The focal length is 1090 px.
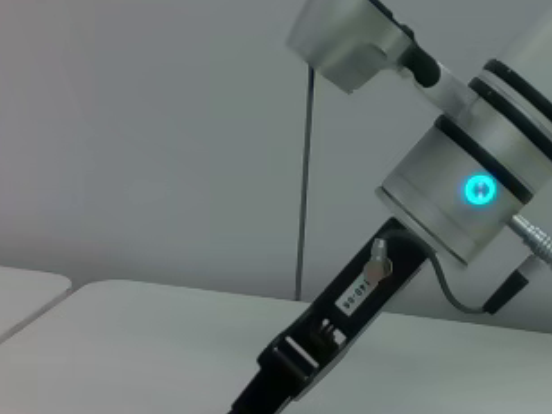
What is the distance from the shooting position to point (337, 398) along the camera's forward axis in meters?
0.648

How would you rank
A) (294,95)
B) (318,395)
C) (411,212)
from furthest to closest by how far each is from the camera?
(294,95) > (318,395) > (411,212)

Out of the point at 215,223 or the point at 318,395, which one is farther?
the point at 215,223

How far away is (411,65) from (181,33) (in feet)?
1.198

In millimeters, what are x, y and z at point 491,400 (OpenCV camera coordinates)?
(131, 117, 658)

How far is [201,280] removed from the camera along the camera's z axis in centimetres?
85.6

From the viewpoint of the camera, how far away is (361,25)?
46.8cm

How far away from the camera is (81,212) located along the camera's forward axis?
0.866m

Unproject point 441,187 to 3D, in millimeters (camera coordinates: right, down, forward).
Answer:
(73, -9, 481)

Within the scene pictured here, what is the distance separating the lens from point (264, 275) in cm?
84.5

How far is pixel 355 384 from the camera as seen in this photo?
2.200ft

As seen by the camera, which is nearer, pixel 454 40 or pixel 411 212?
pixel 411 212

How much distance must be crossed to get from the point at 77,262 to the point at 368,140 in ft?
0.837

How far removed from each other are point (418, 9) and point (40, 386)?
0.364 metres

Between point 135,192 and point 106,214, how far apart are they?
3.0 centimetres

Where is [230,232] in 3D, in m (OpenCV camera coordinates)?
(-0.035, 0.019, 0.843)

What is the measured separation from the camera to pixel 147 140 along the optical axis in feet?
2.757

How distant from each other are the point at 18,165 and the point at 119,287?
131mm

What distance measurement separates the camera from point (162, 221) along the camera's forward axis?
2.800 ft

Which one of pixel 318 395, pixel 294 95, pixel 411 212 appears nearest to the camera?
pixel 411 212

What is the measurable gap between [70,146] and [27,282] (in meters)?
0.110

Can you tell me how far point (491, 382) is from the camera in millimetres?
683
